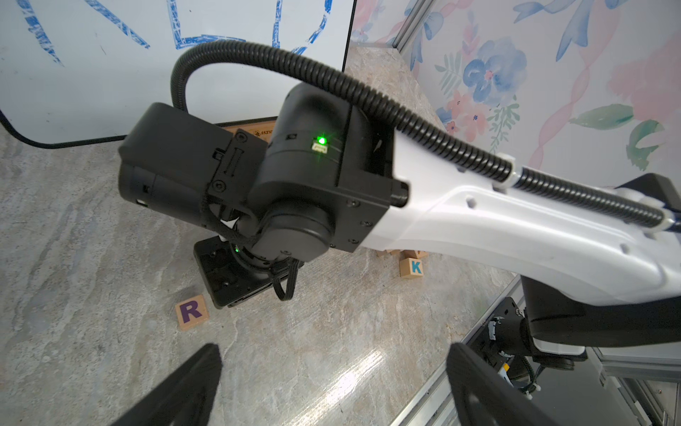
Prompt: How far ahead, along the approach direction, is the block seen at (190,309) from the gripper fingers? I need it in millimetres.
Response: About 141mm.

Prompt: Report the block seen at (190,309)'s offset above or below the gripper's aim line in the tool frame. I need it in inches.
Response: Shift 5.0in down.

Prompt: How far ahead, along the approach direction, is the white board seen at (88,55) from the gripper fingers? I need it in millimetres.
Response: About 217mm.

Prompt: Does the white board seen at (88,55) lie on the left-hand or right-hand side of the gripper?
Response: For the white board seen at (88,55), it's left.

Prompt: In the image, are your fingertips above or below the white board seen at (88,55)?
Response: In the image, the fingertips are below the white board seen at (88,55).

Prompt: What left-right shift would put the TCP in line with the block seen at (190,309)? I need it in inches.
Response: Roughly 6.7in to the left.

